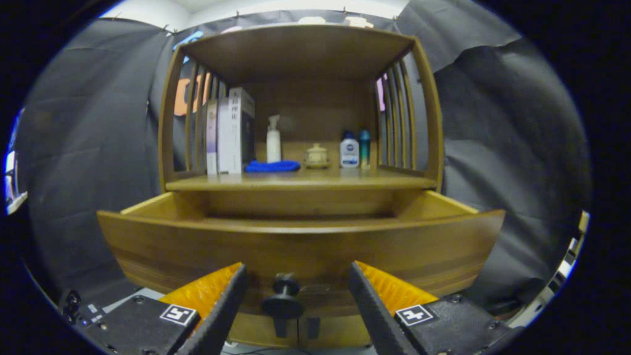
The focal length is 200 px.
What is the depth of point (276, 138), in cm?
61.2
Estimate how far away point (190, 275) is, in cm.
15.6
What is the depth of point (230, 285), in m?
0.10
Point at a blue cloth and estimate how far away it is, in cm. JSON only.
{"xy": [286, 165], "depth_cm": 53.2}
